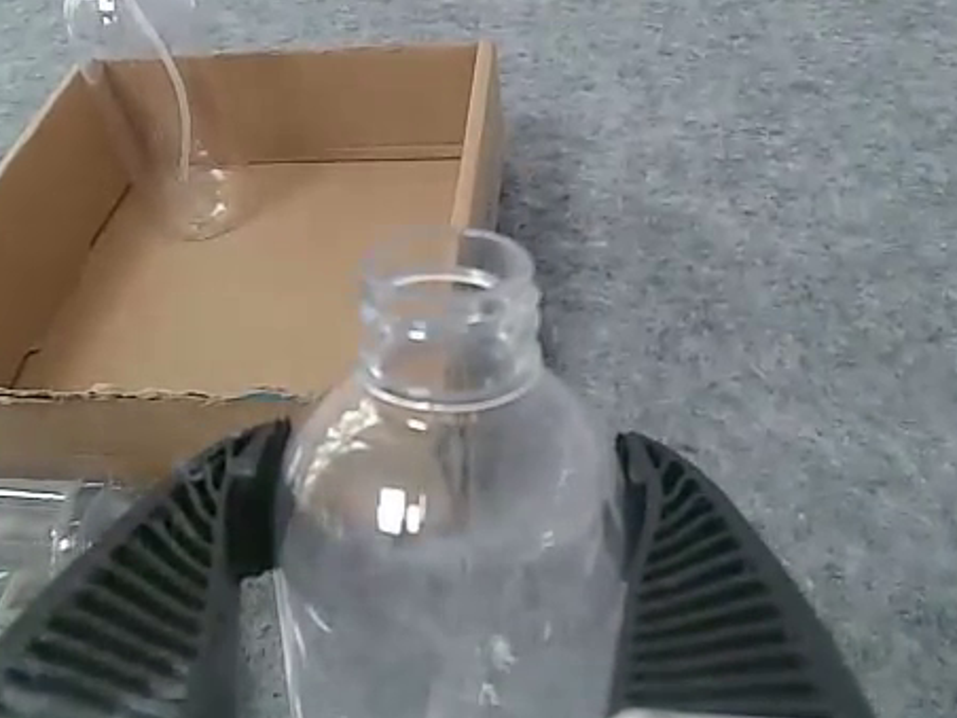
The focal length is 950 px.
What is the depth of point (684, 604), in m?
0.093
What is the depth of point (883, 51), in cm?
37.0
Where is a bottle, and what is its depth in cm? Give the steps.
Location: (454, 528)
Edges: (280, 498), (619, 498)
Apparent size = 619 - 280 = 339 px
True size ≈ 4.1 cm
Distance from the camera = focal length × true size / apparent size = 950 × 4.1 / 339 = 11.5 cm
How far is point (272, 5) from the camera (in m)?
0.469
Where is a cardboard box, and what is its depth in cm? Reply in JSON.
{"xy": [66, 342], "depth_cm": 31.7}
